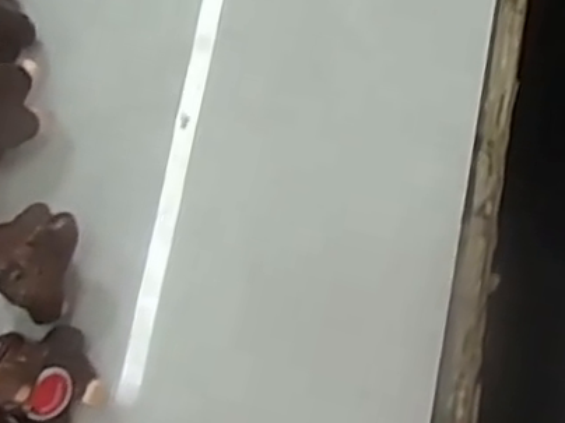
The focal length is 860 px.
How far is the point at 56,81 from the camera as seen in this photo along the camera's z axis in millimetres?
200

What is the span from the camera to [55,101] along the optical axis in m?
0.20

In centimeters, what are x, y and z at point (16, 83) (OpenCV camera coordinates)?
(-5.9, -2.8, 18.6)

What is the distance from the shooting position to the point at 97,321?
0.624ft

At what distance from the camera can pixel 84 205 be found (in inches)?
7.68

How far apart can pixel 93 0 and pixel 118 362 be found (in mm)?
86

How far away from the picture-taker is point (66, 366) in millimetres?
181

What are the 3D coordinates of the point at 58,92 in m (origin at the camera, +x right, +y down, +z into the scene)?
(-0.053, -0.028, 0.200)

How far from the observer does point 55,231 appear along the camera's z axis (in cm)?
17.8

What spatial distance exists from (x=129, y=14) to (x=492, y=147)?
9.1 cm

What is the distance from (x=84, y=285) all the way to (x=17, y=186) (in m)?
0.03

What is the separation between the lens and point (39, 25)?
0.20m

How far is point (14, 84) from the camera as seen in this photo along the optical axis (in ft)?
0.61

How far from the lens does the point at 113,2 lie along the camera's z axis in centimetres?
20.4

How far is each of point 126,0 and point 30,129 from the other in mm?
40

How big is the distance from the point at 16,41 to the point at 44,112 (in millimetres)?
18

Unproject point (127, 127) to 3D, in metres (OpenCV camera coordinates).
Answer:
(-0.036, -0.020, 0.201)
